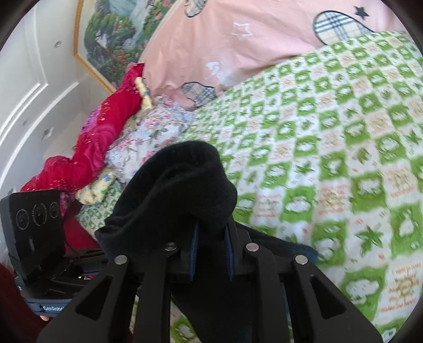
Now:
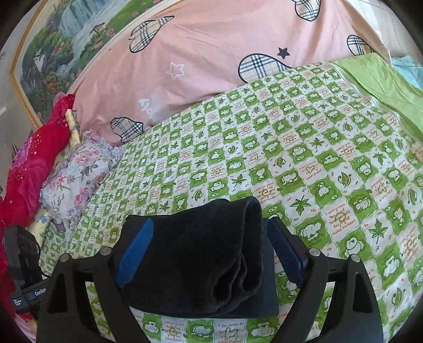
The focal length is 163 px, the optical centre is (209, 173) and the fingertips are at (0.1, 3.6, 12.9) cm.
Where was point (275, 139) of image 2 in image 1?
[361, 119]
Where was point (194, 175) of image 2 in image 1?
[255, 151]
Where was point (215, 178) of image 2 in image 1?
[277, 159]
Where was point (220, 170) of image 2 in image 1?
[286, 150]
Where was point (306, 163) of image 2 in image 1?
[396, 168]
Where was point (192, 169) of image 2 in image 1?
[256, 143]
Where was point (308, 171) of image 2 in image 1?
[396, 182]
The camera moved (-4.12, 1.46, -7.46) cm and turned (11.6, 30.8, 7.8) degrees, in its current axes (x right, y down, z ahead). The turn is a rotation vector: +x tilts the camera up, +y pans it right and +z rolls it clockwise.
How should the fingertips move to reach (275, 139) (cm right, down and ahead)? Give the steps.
Same point in image 1: (361, 119)
Lens distortion: too large to triangulate
Depth ≈ 31.3 cm
Right of the camera ≈ 13.7 cm
Down from the camera ≈ -7.1 cm
From the fingertips = (right, down, depth) − fingertips = (13.7, -7.1, 31.3) − (0.1, 3.6, 12.9) = (13.6, -10.7, 18.4) cm
Would the fingertips close on that exact spot? no
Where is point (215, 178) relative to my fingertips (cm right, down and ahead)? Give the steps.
Same point in image 1: (277, 159)
Lens distortion: too large to triangulate
Depth ≈ 32.1 cm
Right of the camera = (x − centre x) × depth / focal length = (215 − 209) × 32.1 / 163 = 1.2 cm
Down from the camera = (y − centre y) × depth / focal length = (178 − 173) × 32.1 / 163 = 1.0 cm
From the fingertips = (right, down, depth) − fingertips = (1.2, 1.0, 32.1) − (0.1, 3.6, 12.9) = (1.1, -2.6, 19.2) cm
Would the fingertips close on that exact spot? no
